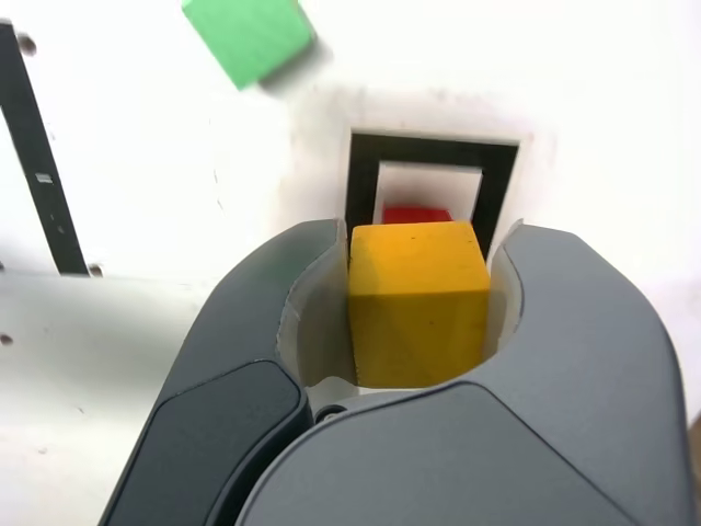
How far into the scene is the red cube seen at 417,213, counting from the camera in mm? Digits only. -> 264
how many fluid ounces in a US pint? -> There are 16 US fluid ounces in a US pint.
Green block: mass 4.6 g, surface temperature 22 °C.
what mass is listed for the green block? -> 4.6 g
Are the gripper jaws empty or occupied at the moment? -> They're occupied, with a block between them.
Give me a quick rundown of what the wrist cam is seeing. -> A grey gripper is over a white surface with a yellow-orange block between its fingers. A red object is partly visible behind that block, inside a black square outline, and a green block sits off towards the top left. There's also a black bar along the left side.
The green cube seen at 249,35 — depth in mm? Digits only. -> 178
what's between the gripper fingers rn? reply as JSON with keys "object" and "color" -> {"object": "block", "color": "yellow-orange"}
